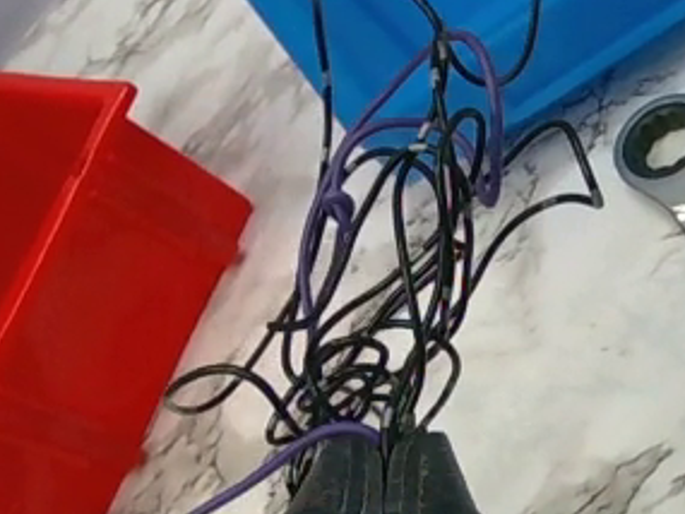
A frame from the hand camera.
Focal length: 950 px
Q1. What's the distance to the spot at x=544, y=226 from the camera position? A rough figure will do.
A1. That's 301 mm.

Q2. What's the distance to the spot at x=558, y=452 from the camera position? A rough figure will do.
A2. That's 262 mm.

Q3. What's the distance to the spot at x=3, y=234 from the camera position? A rough figure will do.
A3. That's 436 mm.

Q4. What's the distance to the spot at x=164, y=488 from the camera position? A rough figure will do.
A4. That's 361 mm.

Q5. What's the distance to the spot at x=635, y=385 from the camera position? A rough figure will do.
A5. That's 256 mm.

Q6. What's the distance to the spot at x=54, y=279 from the camera position? A rough figure will do.
A6. That's 337 mm.

